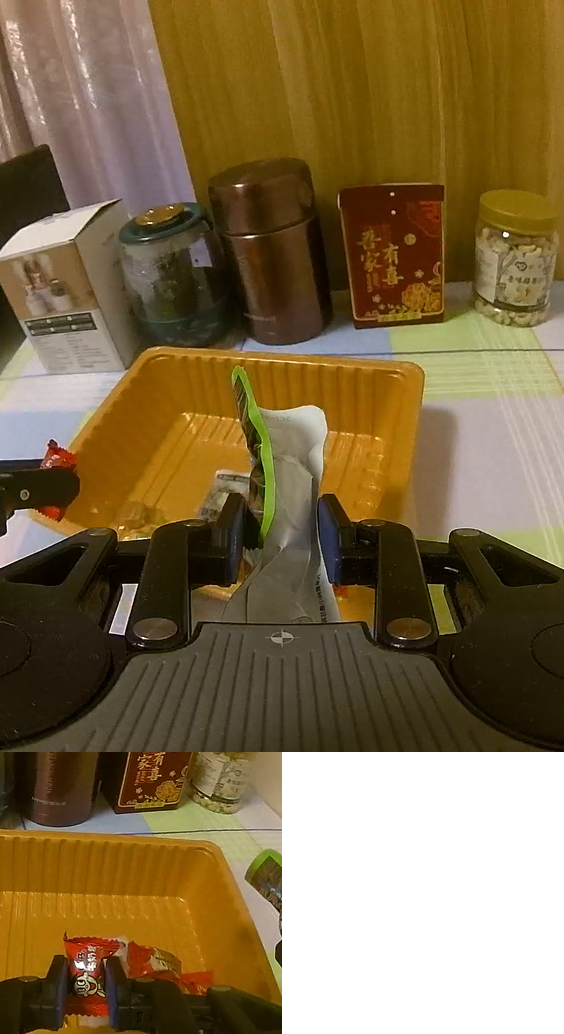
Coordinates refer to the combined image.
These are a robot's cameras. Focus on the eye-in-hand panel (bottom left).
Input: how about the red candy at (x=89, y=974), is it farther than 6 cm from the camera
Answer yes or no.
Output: Yes
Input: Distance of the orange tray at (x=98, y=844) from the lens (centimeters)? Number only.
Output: 35.4
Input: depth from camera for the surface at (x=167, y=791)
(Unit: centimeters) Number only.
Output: 50.8
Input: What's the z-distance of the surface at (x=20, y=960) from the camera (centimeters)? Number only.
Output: 30.9
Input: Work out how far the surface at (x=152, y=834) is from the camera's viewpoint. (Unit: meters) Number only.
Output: 0.493
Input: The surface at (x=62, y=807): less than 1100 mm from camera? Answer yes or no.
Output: Yes
